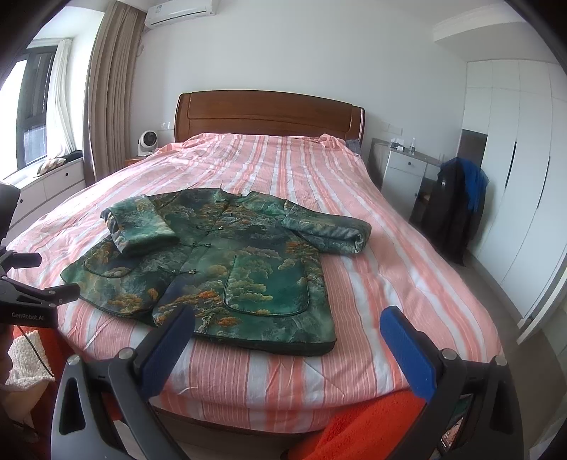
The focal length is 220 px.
Question: Report the depth value at the surface at x=352, y=389. [centimeters] Leave out the unit.
Answer: 27.3

Question: In this picture, how far from the camera is the surface at x=416, y=147 (centimeters)? Leave out the unit.
Answer: 204.5

Question: Tell me the distance between the camera and the surface at x=236, y=210. [centimeters] Leave out the unit.
Answer: 65.1

Question: Let me know the depth of the surface at x=201, y=173. [centimeters] Leave out the unit.
Answer: 107.7

Question: If you stretched a string from the surface at x=262, y=57 straight to the surface at x=470, y=269, how long would it be (centimeters)? Leave out the unit.
Answer: 299.1

